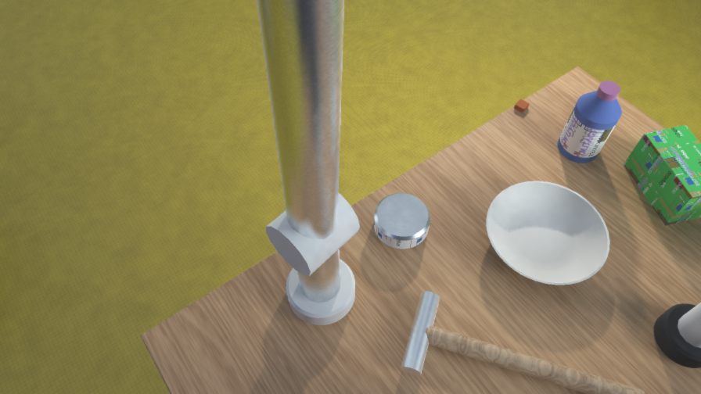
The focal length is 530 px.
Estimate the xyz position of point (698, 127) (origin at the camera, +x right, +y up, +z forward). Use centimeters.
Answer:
(142.8, 28.4, 216.3)

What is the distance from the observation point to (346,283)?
0.730 meters

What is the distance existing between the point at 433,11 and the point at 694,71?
3.957 ft

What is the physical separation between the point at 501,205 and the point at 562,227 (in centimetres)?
9.9

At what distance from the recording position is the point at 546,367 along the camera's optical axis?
2.201 ft

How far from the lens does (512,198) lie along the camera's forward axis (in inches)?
32.37

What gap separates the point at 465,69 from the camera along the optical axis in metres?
2.373

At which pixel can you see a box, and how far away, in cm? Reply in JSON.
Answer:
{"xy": [669, 173], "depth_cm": 78.4}

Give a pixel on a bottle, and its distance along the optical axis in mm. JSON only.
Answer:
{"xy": [591, 123], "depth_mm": 813}

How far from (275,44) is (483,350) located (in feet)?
1.659

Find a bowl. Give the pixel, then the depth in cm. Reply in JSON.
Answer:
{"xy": [548, 233], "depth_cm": 80.6}

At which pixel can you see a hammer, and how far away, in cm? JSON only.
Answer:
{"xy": [494, 355], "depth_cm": 68.2}

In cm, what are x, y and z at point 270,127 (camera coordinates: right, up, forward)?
(-33.4, 29.1, 219.1)

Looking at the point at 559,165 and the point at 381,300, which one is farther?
the point at 559,165

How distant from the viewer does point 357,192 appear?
1999 millimetres

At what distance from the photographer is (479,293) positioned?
2.482ft

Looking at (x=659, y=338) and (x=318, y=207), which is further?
(x=659, y=338)

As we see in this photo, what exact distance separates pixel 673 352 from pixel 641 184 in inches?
11.12

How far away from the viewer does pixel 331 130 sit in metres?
0.424

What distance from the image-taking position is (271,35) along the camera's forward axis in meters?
0.339

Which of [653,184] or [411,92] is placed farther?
[411,92]
